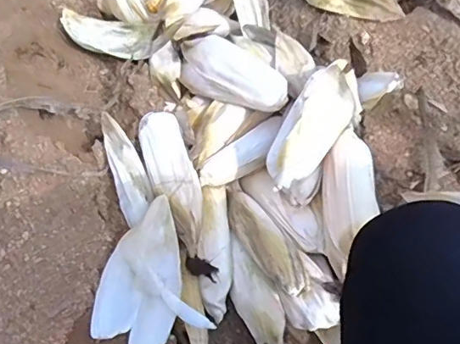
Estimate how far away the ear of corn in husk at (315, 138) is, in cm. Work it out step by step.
Edge pixels: (348, 64), (278, 189)
True span ≈ 21.9 cm
Span in pixels = √((348 - 278)² + (189 - 64)²) = 143 px
Focal length ≈ 500 px
Depth = focal length × true span / span in pixels = 500 × 21.9 / 143 = 76.6 cm
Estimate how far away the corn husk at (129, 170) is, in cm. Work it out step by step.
Edge pixels: (106, 111), (137, 223)
True span ≈ 18.0 cm
Span in pixels = √((137 - 106)² + (223 - 111)²) = 116 px
Depth = focal length × true span / span in pixels = 500 × 18.0 / 116 = 77.6 cm
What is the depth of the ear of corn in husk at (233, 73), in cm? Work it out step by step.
Edge pixels: (183, 58), (287, 90)
True span ≈ 18.5 cm
Span in pixels = √((287 - 183)² + (90 - 58)²) = 109 px
Depth = focal length × true span / span in pixels = 500 × 18.5 / 109 = 84.9 cm
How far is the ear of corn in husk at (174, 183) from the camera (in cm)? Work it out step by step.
Edge pixels: (148, 112), (195, 255)
True span ≈ 22.4 cm
Span in pixels = √((195 - 148)² + (255 - 112)²) = 151 px
Depth = focal length × true span / span in pixels = 500 × 22.4 / 151 = 74.2 cm
